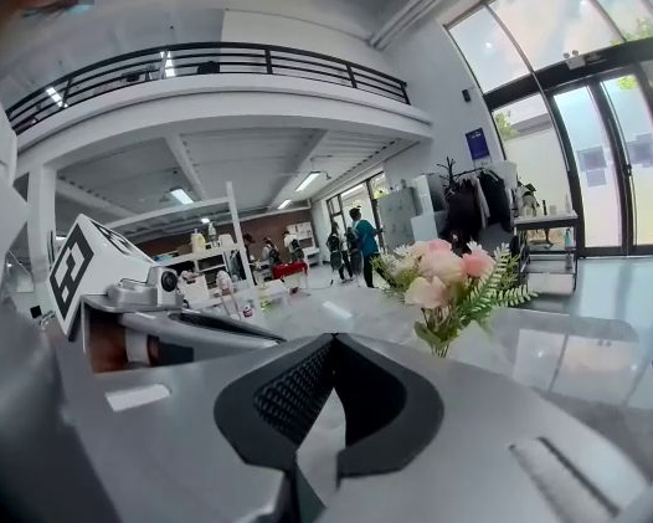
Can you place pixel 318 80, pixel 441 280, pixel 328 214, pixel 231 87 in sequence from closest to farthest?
pixel 441 280 → pixel 231 87 → pixel 318 80 → pixel 328 214

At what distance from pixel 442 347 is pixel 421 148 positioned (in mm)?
3918

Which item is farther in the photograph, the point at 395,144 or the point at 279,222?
the point at 279,222

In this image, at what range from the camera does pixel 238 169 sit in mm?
3145

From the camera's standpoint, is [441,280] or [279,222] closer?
[441,280]

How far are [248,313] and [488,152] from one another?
3855 mm

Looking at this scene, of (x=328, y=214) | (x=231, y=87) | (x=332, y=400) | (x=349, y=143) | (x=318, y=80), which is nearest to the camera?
(x=332, y=400)

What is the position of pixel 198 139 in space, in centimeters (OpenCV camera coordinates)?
(-171.3, -154.4, 191.1)

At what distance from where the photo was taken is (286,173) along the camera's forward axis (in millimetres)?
3792

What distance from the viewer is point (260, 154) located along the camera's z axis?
2826 mm

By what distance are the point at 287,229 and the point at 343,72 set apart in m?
3.571

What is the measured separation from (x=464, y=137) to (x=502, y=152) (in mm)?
639

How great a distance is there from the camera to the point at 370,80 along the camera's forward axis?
2317 mm

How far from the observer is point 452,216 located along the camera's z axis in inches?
89.15

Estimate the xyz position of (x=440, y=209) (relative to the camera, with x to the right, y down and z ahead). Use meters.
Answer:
(1.958, -0.877, 2.836)

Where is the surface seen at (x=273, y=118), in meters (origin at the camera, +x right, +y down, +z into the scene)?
(-0.571, -1.467, 1.611)

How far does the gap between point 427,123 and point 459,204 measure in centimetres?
184.6

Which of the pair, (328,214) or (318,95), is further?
(328,214)

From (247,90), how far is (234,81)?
16.4 cm

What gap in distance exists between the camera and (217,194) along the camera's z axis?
3998mm

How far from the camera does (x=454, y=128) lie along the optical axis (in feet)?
7.415

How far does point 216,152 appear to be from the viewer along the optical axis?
7.731ft

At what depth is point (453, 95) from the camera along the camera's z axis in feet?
6.560
